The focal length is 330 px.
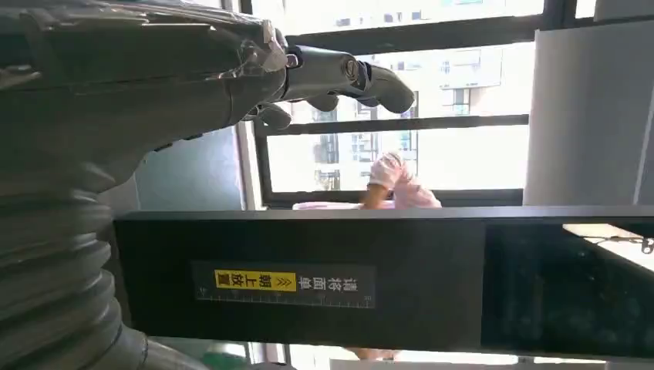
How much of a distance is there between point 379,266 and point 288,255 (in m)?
0.089

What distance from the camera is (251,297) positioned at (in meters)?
0.339

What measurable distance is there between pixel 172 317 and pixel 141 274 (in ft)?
0.190

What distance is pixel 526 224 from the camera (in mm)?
273

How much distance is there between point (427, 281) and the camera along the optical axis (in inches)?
11.65

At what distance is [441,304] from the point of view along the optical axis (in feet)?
0.970

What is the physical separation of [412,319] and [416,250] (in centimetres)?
6.5

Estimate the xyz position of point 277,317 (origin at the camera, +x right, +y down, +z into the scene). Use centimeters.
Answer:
(-5.7, 12.9, 33.5)

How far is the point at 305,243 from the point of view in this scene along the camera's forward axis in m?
0.319

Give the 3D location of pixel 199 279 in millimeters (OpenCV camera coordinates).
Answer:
(-143, 95, 350)

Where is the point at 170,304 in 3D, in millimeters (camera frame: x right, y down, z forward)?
(-179, 126, 362)

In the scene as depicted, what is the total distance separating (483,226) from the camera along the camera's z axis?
0.279 m

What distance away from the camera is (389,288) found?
30.5 cm

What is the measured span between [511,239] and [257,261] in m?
0.235

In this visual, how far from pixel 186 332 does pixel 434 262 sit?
0.277 metres

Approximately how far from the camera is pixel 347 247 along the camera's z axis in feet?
1.014

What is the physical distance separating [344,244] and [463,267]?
10.7 cm

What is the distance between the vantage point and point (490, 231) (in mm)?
279
